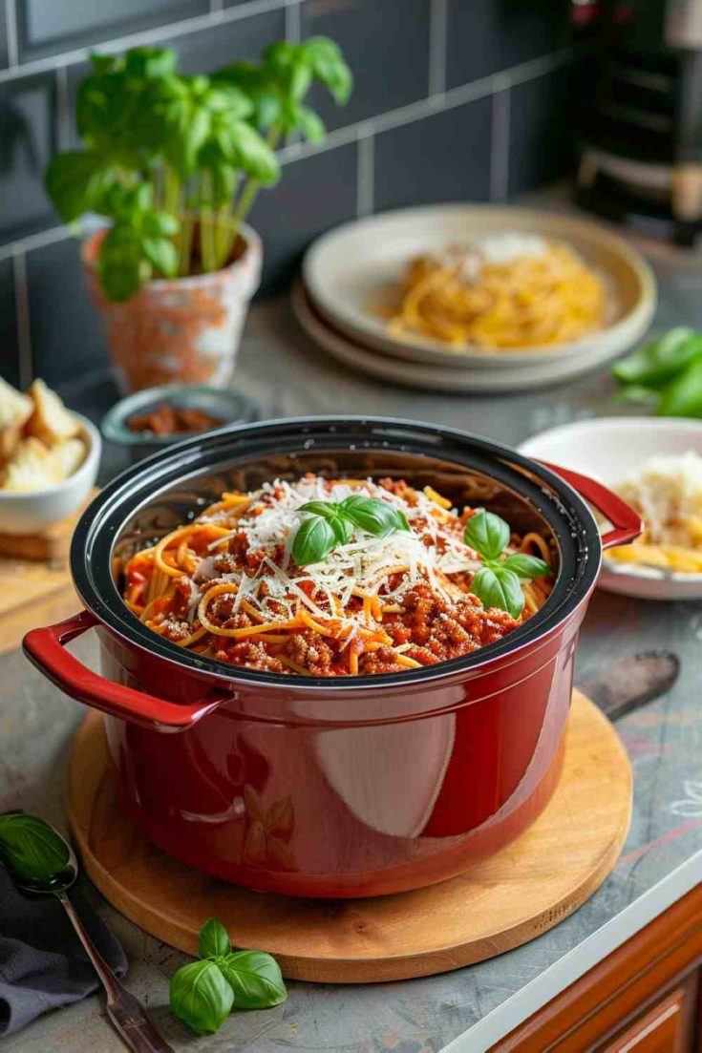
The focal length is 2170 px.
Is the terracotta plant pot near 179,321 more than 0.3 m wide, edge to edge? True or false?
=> false
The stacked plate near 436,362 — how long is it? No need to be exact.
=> 0.3 m
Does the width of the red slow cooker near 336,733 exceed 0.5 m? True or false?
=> false
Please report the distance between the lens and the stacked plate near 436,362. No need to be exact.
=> 1.6 m
